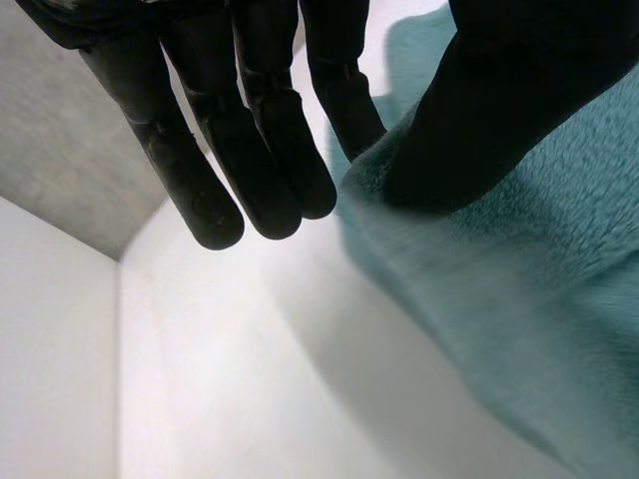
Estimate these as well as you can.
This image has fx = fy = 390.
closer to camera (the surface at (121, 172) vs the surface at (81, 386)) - the surface at (81, 386)
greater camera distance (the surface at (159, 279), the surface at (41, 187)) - the surface at (41, 187)
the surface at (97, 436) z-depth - 12.5 inches
